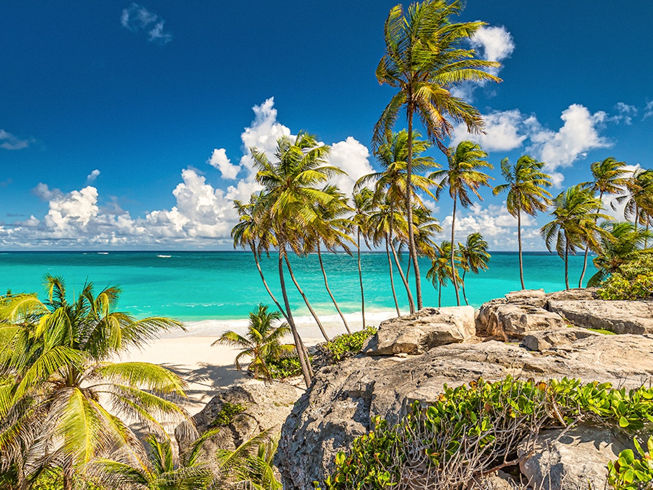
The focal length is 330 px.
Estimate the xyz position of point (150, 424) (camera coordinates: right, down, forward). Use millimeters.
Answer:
(-4397, 4457, 8135)

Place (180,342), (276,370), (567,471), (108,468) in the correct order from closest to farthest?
(567,471)
(108,468)
(276,370)
(180,342)

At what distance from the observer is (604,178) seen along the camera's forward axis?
23.4 m

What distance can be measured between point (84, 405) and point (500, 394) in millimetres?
6865

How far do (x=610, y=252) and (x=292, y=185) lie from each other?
1730 centimetres

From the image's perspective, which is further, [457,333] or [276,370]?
[276,370]

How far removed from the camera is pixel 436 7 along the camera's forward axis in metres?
10.9

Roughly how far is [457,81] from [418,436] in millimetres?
11798

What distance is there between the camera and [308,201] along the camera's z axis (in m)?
12.9

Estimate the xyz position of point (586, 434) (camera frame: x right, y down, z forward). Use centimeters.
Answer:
(201, 147, 260)

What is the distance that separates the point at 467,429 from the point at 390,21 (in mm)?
12523

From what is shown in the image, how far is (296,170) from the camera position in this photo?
506 inches

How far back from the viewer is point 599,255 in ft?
67.4

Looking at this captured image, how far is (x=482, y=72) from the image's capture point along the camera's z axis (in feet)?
36.8

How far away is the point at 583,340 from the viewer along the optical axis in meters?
5.25

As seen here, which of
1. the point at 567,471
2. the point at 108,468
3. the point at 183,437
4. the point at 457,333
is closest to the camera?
the point at 567,471

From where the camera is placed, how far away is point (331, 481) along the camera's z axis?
12.1ft

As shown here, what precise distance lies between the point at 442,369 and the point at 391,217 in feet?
44.3

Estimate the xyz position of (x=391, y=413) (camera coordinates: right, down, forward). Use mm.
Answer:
(804, 2106, 4141)

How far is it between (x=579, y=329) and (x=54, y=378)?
10.4 meters

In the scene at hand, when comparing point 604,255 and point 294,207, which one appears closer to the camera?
point 294,207

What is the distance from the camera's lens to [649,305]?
7.13 m

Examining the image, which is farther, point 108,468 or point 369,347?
point 369,347
